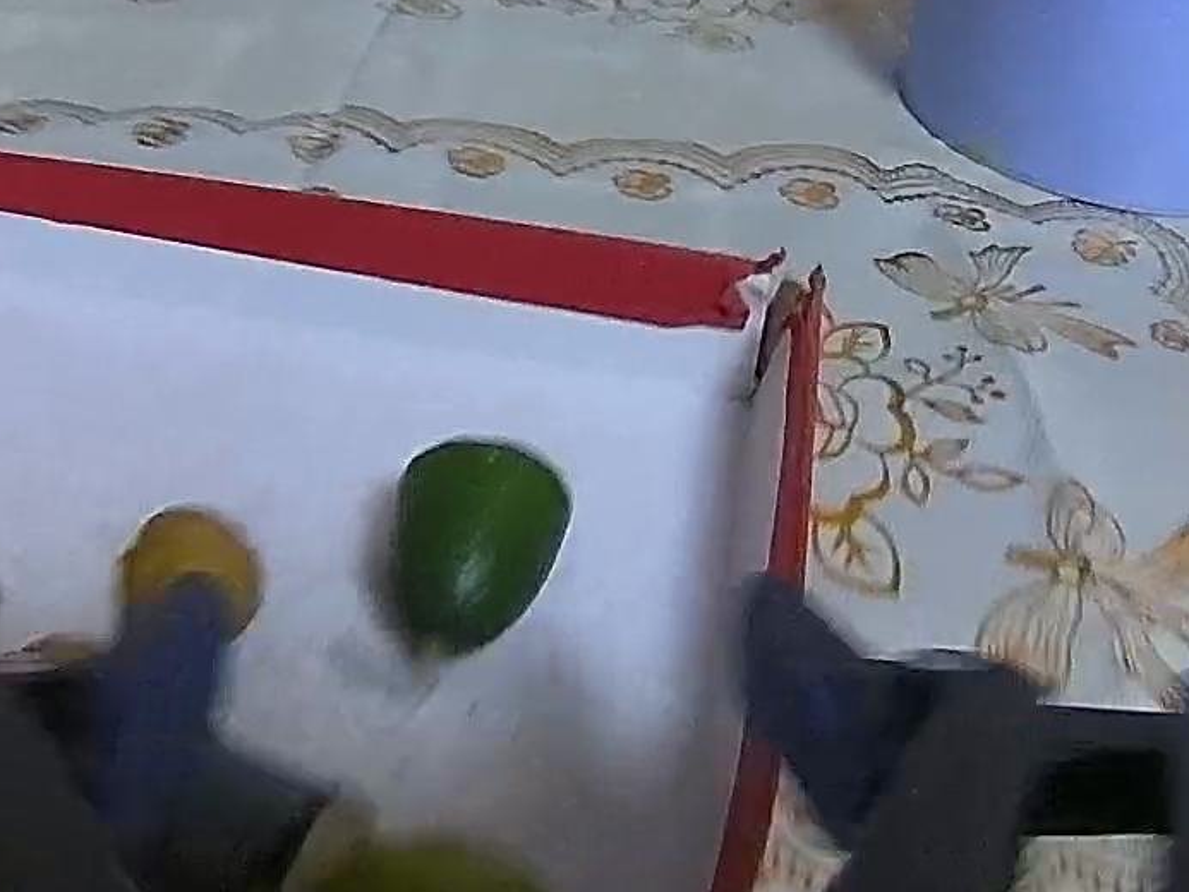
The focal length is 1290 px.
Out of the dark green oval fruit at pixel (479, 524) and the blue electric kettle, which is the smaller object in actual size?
The dark green oval fruit.
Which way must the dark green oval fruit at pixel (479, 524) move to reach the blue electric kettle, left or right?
Right.
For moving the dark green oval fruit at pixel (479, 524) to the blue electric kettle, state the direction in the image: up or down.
Up.
